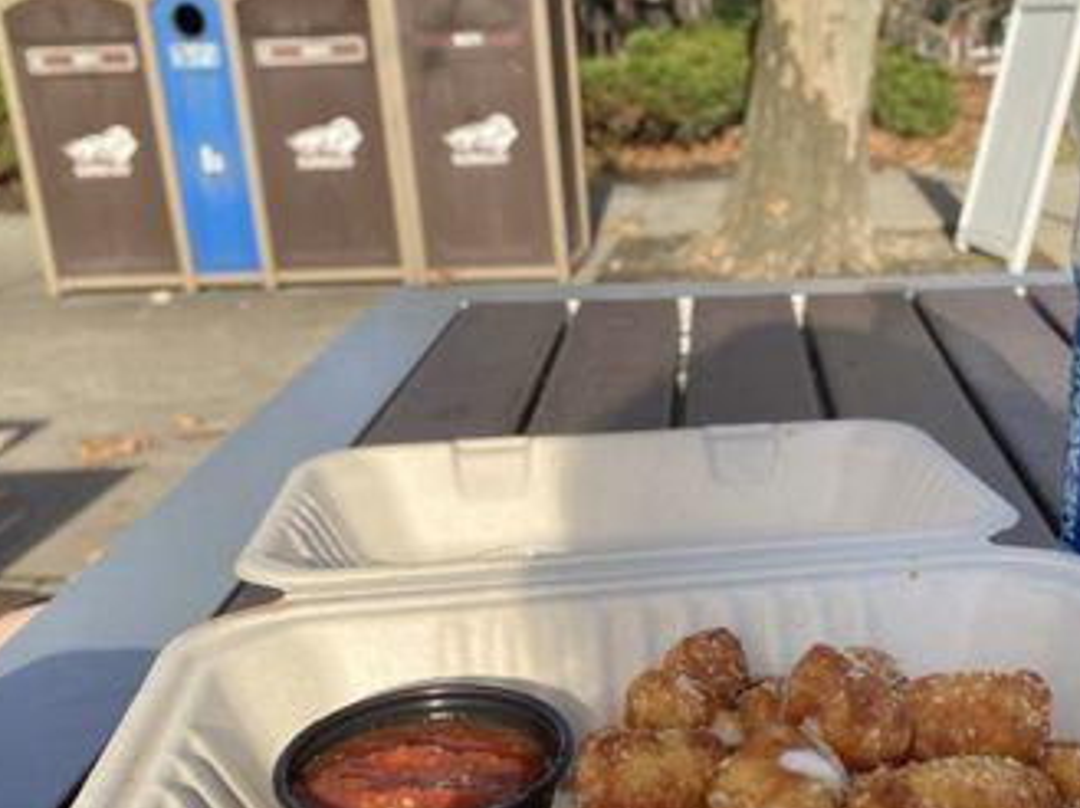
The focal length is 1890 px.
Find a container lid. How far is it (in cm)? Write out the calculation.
Pixel: (612, 507)
Endpoints: (251, 540), (1006, 500)
Size in pixels = √((1006 − 251)² + (540 − 500)²) = 756 px
Physical size ≈ 20.0 cm
Depth = focal length × physical size / size in pixels = 1890 × 20.0 / 756 = 50.0 cm
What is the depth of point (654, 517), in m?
0.507
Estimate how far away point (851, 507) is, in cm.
50.6
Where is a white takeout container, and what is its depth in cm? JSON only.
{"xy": [579, 642], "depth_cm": 40.6}
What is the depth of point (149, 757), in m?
0.359
